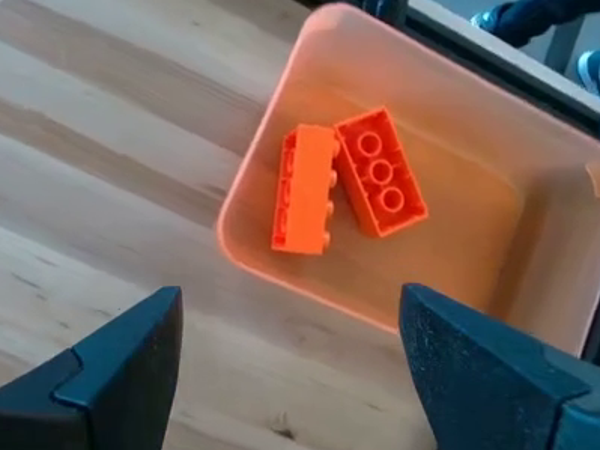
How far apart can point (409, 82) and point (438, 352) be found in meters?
0.199

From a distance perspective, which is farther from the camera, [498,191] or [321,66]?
[498,191]

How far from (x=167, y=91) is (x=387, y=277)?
166 millimetres

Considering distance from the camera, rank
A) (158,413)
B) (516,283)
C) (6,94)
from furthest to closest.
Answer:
(516,283), (6,94), (158,413)

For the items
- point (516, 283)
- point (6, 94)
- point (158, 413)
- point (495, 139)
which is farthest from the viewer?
point (516, 283)

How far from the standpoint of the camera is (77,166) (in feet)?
0.817

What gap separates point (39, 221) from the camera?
243mm

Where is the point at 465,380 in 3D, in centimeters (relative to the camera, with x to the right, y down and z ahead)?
(2.7, 2.5, 8.3)

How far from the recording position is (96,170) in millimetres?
252

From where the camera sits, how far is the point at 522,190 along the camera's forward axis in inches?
12.55

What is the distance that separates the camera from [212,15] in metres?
0.271

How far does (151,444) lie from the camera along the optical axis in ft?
0.264

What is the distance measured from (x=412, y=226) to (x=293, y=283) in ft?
0.264

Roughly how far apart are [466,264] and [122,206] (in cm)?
20.8

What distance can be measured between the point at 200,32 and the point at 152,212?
0.105 m

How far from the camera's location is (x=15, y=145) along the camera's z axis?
0.240m

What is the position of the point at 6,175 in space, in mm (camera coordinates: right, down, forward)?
(-153, -26, 239)

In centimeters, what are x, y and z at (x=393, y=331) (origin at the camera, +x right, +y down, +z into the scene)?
(5.5, 6.4, 29.9)

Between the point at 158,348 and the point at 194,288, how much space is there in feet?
0.611

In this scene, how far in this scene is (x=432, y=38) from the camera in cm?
29.1

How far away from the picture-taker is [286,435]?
0.914 ft

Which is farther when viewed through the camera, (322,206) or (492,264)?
(492,264)
